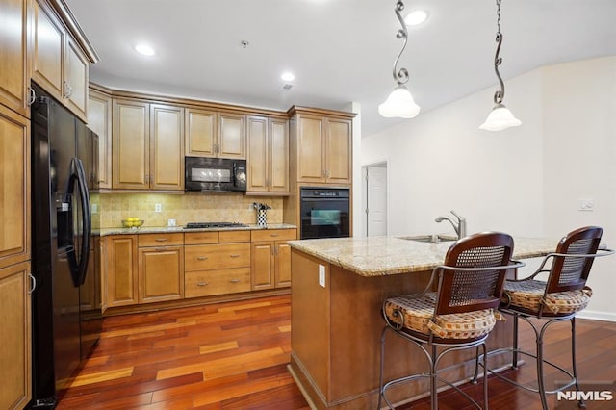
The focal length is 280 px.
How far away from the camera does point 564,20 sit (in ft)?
7.66

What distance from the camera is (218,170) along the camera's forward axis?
363 cm

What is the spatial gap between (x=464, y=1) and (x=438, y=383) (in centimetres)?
269

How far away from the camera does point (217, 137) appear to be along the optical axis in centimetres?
364

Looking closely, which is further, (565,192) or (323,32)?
(565,192)

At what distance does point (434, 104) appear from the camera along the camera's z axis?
420 centimetres

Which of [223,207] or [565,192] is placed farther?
[223,207]

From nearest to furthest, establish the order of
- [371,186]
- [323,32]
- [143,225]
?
[323,32] → [143,225] → [371,186]

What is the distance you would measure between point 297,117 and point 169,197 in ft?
6.57

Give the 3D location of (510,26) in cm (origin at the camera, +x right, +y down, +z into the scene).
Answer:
(173, -153, 239)

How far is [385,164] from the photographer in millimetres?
5887

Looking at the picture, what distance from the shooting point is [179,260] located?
319 cm

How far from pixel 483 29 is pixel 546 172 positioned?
1.73m

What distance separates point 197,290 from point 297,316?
5.99ft

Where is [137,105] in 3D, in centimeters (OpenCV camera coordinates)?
(-200, -117, 328)

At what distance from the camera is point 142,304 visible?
3.10m

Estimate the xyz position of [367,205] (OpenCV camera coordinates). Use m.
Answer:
(1.35, 0.01, 6.38)

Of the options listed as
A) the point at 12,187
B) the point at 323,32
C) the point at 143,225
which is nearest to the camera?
the point at 12,187

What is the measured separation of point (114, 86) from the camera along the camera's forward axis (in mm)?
3369

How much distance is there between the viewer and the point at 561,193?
3021 mm

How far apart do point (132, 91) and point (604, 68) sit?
511 centimetres

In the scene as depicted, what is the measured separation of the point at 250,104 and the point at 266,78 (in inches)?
33.5

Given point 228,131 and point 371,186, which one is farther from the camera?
point 371,186
